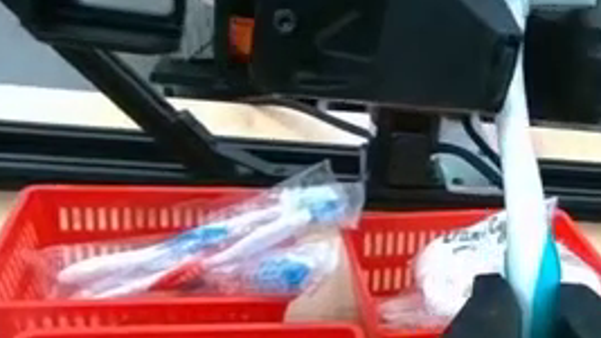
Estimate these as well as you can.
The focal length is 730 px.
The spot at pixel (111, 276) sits 39.9 centimetres from the camera.
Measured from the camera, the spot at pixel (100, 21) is 18.3 centimetres away.
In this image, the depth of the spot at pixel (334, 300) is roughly 40.4 centimetres.
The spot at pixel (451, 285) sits 36.9 centimetres from the camera.
